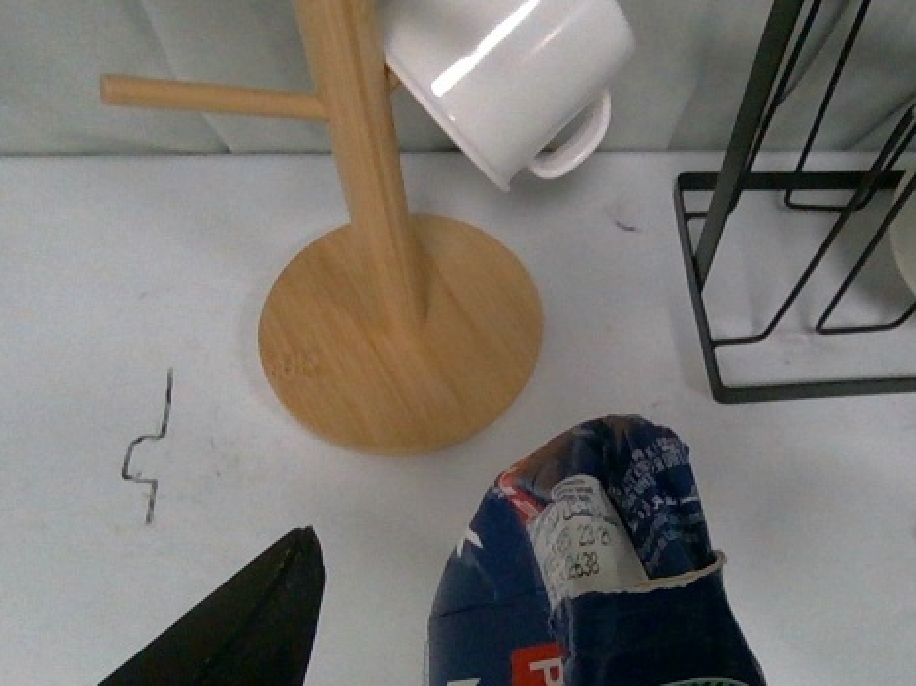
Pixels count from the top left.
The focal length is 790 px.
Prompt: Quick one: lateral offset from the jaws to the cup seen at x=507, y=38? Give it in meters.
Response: left 0.024 meters

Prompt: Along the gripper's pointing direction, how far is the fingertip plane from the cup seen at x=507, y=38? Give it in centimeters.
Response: 18.3 centimeters

